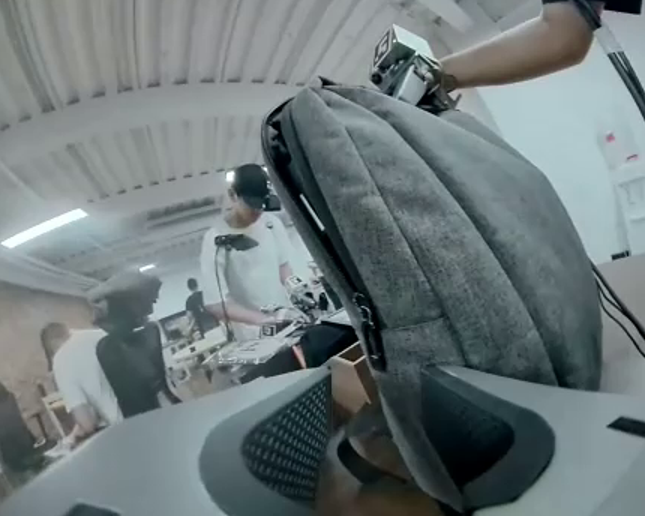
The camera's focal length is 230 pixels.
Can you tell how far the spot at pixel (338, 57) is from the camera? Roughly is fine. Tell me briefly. About 2.0 meters from the camera.
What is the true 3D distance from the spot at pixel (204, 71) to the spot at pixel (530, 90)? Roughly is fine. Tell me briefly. Looks like 2.9 meters.
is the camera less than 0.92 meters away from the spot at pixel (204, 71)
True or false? false
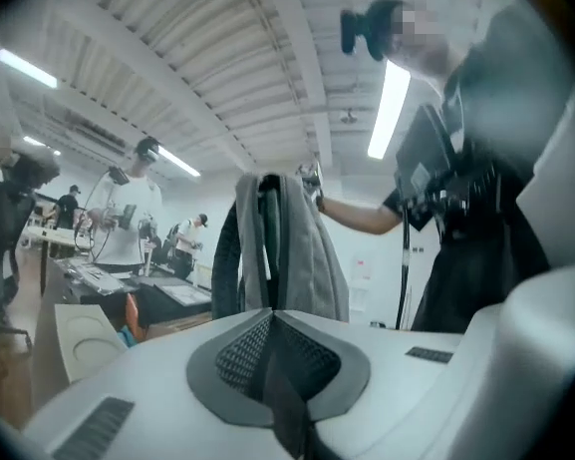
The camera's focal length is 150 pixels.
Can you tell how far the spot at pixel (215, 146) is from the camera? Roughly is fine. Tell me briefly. About 2.6 meters from the camera.
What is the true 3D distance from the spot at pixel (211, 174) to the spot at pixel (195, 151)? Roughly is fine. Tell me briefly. Looks like 0.9 meters.
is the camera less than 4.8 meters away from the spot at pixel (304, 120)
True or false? true
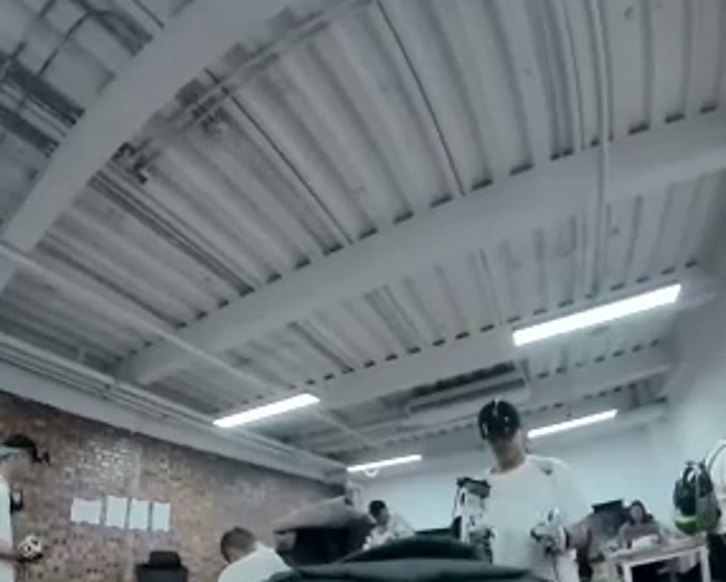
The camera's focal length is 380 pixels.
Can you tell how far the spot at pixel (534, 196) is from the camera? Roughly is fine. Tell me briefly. About 2.2 meters from the camera.
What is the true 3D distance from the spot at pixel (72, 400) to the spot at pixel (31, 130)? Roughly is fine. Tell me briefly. Looks like 2.5 meters.
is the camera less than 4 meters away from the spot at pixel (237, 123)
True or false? true
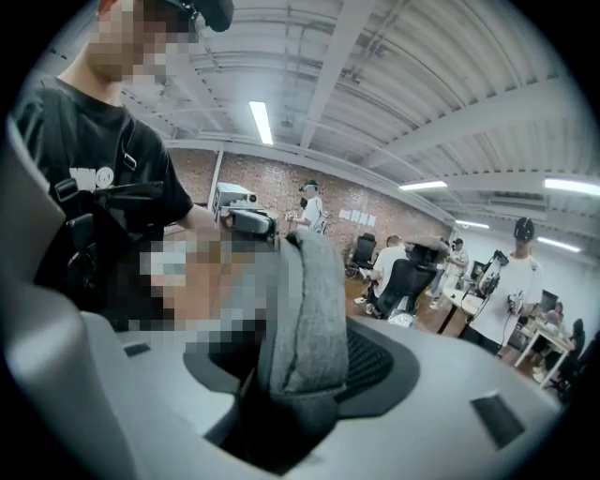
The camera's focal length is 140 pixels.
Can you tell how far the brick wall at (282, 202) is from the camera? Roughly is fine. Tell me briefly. About 3.4 meters from the camera.
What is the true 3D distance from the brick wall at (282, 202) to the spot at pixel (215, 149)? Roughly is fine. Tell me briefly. Looks like 2.2 meters.
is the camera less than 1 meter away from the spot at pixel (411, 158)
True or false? false
